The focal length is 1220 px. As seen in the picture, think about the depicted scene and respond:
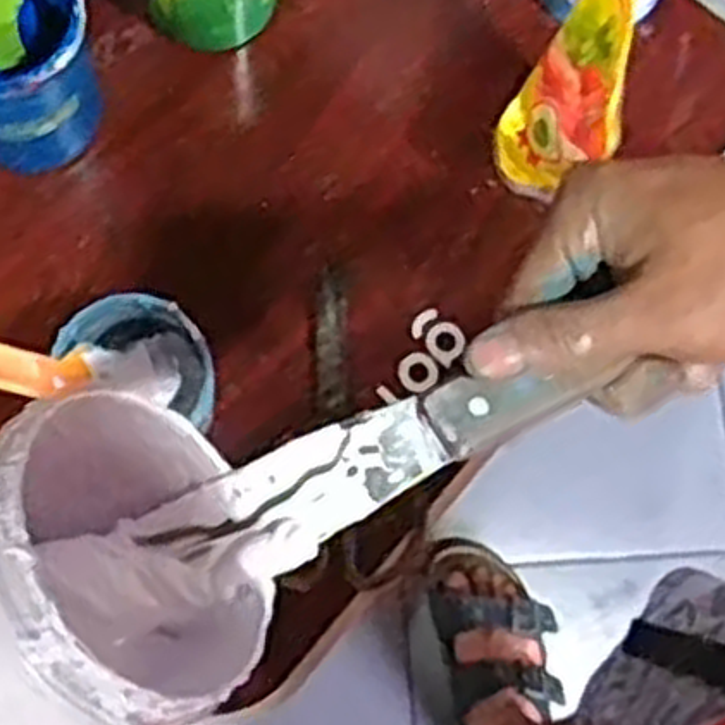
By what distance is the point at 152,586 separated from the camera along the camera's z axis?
1.202 feet

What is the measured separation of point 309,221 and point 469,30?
0.18 metres

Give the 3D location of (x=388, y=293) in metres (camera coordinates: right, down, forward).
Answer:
(0.017, -0.047, 0.818)

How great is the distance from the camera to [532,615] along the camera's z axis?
1.40 m

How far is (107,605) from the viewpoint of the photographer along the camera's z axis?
357mm

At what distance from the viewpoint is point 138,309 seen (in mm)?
682

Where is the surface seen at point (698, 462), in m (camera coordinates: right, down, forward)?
(0.412, 0.119, 1.557)

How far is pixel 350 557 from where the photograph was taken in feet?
2.46

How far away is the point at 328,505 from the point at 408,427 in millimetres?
35

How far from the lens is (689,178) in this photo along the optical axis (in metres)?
0.39

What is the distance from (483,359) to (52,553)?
14.4cm

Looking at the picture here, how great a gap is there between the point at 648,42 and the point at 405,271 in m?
0.23

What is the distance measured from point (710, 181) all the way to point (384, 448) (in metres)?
0.13

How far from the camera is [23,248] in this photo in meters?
0.80

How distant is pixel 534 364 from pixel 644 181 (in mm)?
67

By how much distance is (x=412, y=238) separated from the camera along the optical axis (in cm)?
81.2

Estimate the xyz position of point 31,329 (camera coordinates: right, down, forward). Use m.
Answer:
(-0.221, -0.022, 0.799)

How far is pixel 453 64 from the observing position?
84.3 centimetres
